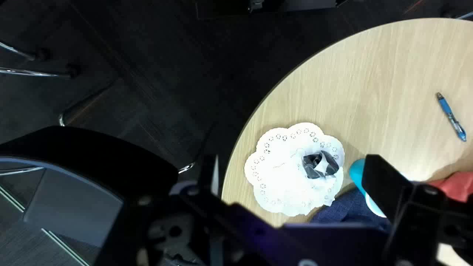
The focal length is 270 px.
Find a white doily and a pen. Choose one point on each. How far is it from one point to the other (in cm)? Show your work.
White doily: pixel (289, 194), depth ≈ 64.0 cm
Pen: pixel (460, 131), depth ≈ 60.9 cm
Offset across the image ≈ 40.5 cm
Depth offset = 64.0 - 60.9 = 3.1 cm
Total distance = √(offset across the image² + depth offset²) = √(40.5² + 3.1²) = 40.6 cm
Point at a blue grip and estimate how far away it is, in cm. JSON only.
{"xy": [444, 104], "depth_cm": 59.4}
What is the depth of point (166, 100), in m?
1.354
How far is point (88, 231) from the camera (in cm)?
85.1
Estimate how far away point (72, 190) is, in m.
0.815
